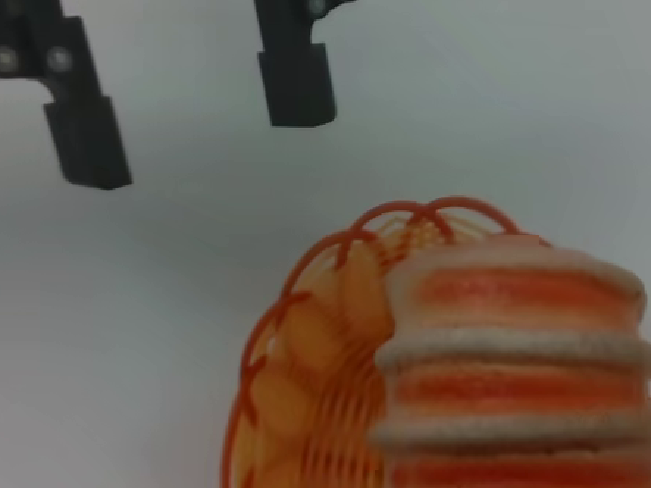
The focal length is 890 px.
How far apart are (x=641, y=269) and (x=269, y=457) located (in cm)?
17.3

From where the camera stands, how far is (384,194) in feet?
1.09

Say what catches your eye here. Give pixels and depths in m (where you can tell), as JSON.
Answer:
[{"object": "basket", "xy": [299, 435], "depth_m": 0.271}, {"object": "bread", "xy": [526, 435]}]

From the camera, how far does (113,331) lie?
293mm

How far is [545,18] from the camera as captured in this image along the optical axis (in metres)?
0.38

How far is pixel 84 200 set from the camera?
0.31m

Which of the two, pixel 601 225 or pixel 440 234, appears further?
pixel 601 225

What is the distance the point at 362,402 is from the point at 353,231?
5.5 centimetres

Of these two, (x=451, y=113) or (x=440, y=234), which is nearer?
(x=440, y=234)

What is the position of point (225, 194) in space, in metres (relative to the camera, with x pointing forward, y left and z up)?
(0.320, 0.036, 0.018)

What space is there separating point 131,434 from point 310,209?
0.10 meters

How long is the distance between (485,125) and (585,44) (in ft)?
0.21

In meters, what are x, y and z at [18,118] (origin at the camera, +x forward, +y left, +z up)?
(0.315, 0.107, 0.044)

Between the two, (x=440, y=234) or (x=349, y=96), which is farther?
(x=349, y=96)

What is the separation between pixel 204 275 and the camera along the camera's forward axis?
12.08 inches

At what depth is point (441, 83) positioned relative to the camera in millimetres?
357

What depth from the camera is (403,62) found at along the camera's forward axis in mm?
358

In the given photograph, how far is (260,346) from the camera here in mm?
257
